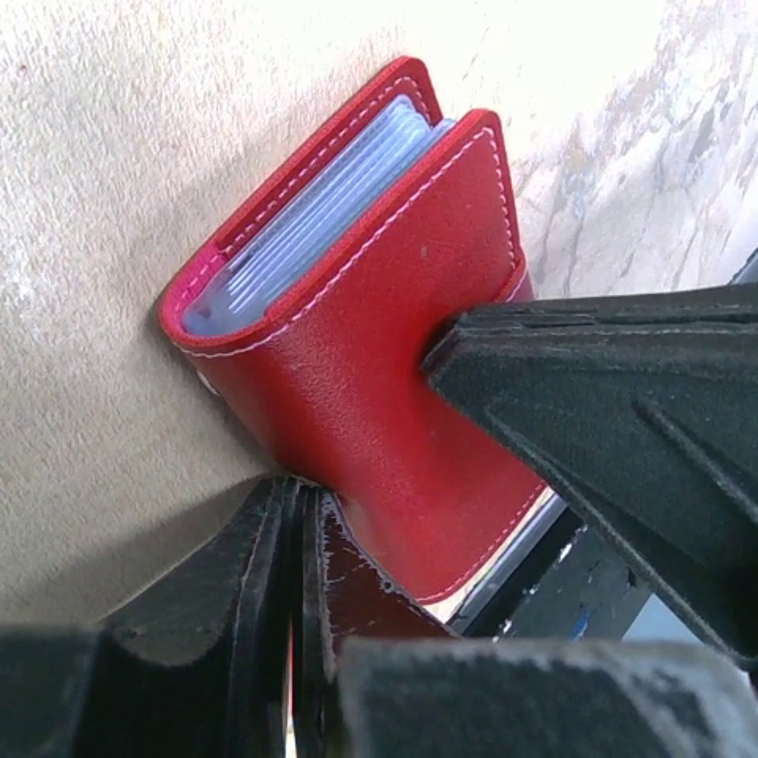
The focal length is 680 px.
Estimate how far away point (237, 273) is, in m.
0.123
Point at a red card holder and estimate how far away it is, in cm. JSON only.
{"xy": [315, 378], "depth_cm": 11.8}
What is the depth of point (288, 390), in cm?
11.7
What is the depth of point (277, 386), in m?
0.116
